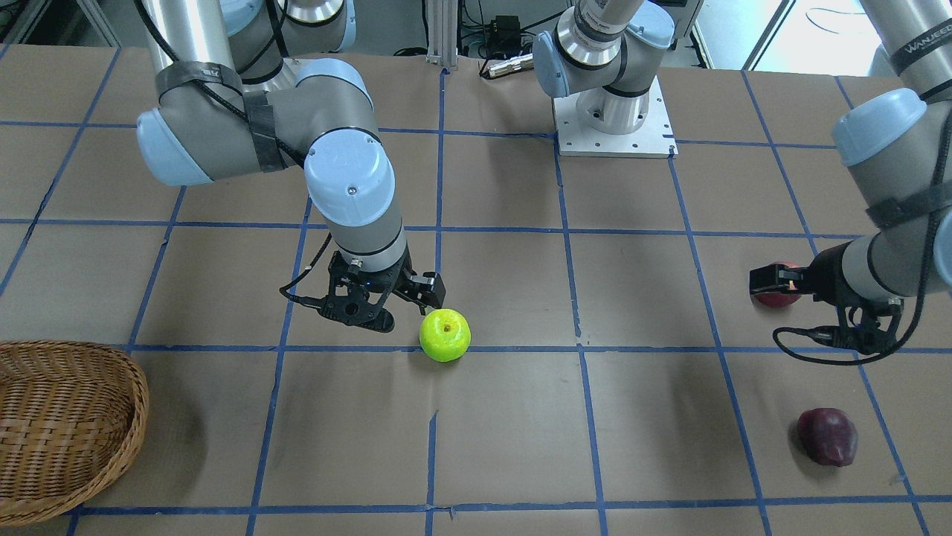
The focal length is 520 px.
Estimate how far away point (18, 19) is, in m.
2.275
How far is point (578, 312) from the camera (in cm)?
90.0
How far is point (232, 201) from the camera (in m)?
0.982
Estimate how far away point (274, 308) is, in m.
0.874
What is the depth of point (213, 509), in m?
0.719
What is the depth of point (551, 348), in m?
0.863
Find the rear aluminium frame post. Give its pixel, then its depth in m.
(442, 50), 1.160 m
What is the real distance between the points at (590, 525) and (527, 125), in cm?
76.9
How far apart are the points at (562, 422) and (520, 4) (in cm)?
215.6
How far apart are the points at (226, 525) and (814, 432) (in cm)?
84.8
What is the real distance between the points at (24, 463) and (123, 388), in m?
0.146
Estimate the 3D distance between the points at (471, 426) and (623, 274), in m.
0.389
